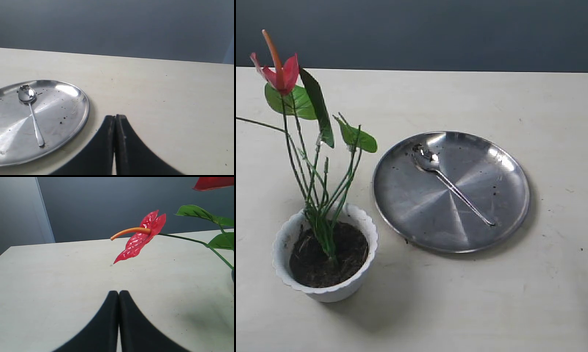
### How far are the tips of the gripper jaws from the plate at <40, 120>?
30.2 centimeters

